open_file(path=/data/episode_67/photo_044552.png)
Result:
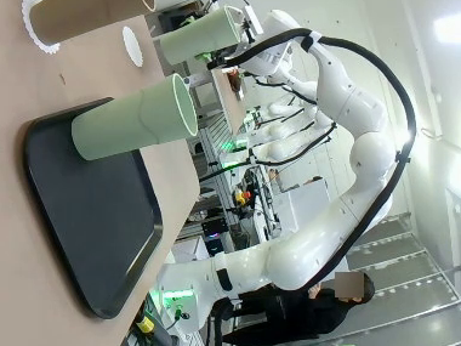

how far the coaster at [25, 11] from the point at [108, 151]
About 22.6 centimetres

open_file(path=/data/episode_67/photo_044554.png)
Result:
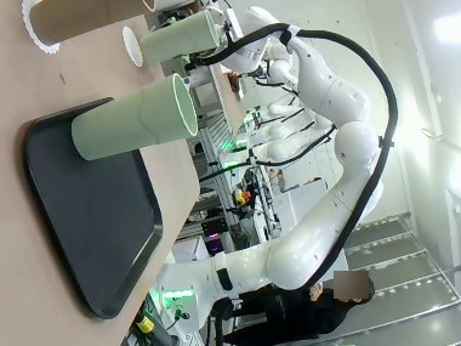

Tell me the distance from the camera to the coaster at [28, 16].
About 53.1 centimetres

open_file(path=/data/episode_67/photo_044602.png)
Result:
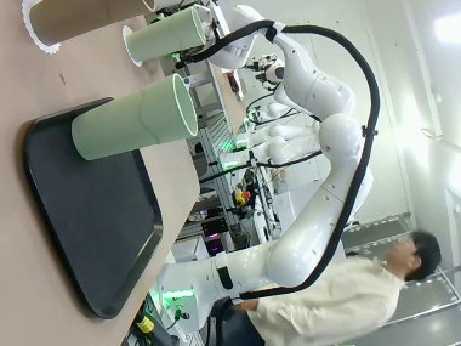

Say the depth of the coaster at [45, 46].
About 55.9 centimetres

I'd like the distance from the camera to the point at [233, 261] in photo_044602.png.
About 106.0 centimetres

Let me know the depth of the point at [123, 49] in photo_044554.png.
About 87.6 centimetres

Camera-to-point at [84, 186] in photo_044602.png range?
About 57.1 centimetres

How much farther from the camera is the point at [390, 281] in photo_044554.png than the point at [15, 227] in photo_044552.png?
427.4 centimetres

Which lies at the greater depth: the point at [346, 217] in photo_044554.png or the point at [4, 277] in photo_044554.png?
The point at [346, 217] in photo_044554.png

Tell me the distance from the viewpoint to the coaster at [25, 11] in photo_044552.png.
About 52.1 centimetres

